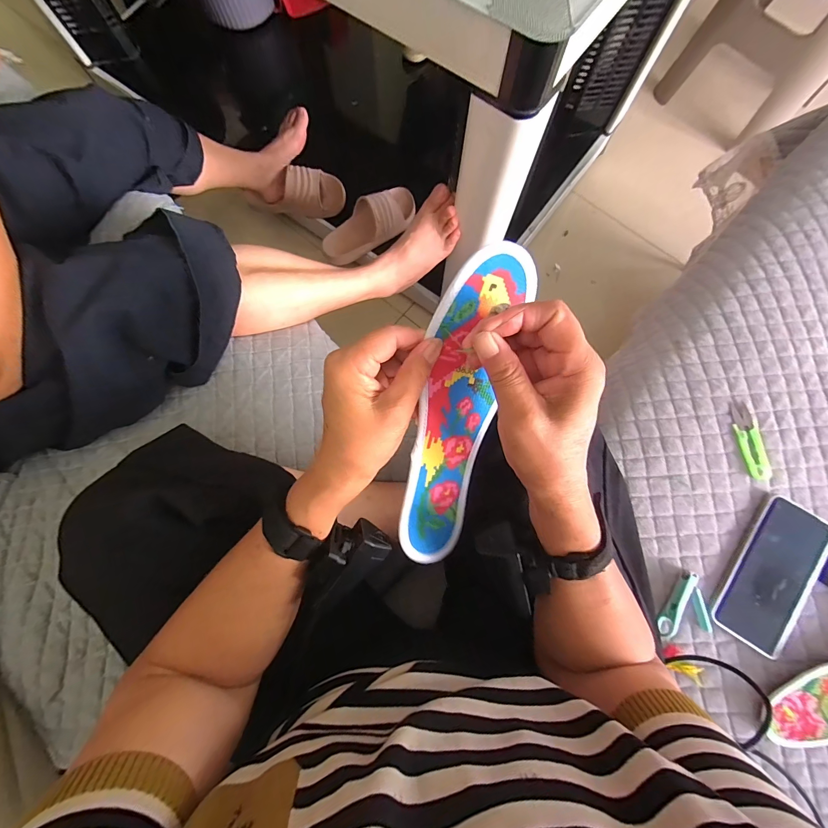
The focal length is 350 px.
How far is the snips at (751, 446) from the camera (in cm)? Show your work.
Edge pixels: (737, 401), (762, 482)
True span across the view ≈ 10.2 cm
Apparent span = sqrt((762 - 737)^2 + (482 - 401)^2) = 85 px
Depth = focal length * true span / apparent span = 350 * 10.2 / 85 = 42.0 cm
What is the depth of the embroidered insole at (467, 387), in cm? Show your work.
Edge pixels: (506, 241), (407, 556)
True span across the view ≈ 24.9 cm
Apparent span = sqrt((506 - 407)^2 + (556 - 241)^2) = 330 px
Depth = focal length * true span / apparent span = 350 * 24.9 / 330 = 26.4 cm
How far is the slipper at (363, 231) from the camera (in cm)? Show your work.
Edge pixels: (323, 250), (413, 196)
True span across the view ≈ 24.9 cm
Apparent span = sqrt((413 - 323)^2 + (250 - 196)^2) = 105 px
Depth = focal length * true span / apparent span = 350 * 24.9 / 105 = 83.0 cm
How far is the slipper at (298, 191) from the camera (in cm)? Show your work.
Edge pixels: (247, 193), (340, 213)
True span across the view ≈ 23.2 cm
Apparent span = sqrt((340 - 247)^2 + (213 - 193)^2) = 95 px
Depth = focal length * true span / apparent span = 350 * 23.2 / 95 = 85.5 cm
